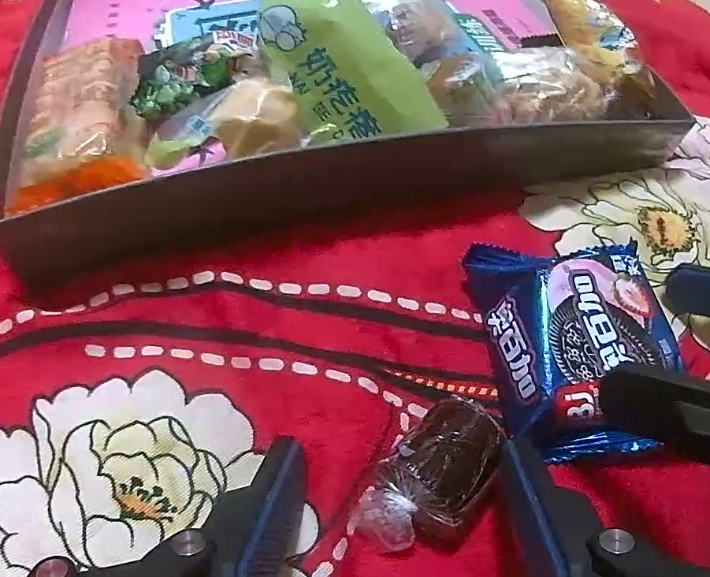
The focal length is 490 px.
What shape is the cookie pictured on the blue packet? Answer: The cookie is round.
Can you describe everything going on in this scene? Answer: An open box full of assorted packaged snacks sits on a red fabric printed with large pale flowers. In front of it lie a dark brown item in clear twisted wrapping and a blue packet picturing a dark sandwich cookie and a strawberry. Black gripper fingers reach in from the bottom and right edges.
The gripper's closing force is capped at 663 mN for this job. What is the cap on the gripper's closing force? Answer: 663 mN
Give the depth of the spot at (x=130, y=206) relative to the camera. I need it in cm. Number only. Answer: 12.8
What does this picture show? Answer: It shows black gripper fingers near two wrapped snacks on a red floral cloth, with a box of more snacks behind them.
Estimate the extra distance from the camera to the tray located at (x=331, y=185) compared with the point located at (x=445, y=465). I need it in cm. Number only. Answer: 4.3
